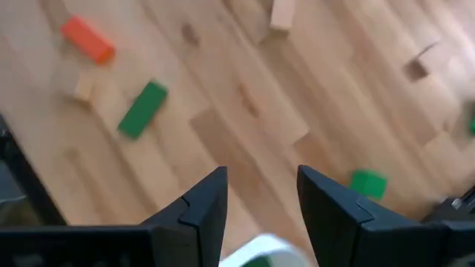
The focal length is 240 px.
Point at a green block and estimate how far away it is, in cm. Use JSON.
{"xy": [139, 116], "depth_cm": 30.1}
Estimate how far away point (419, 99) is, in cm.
36.1
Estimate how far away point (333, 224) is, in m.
0.07
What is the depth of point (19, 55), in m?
0.31
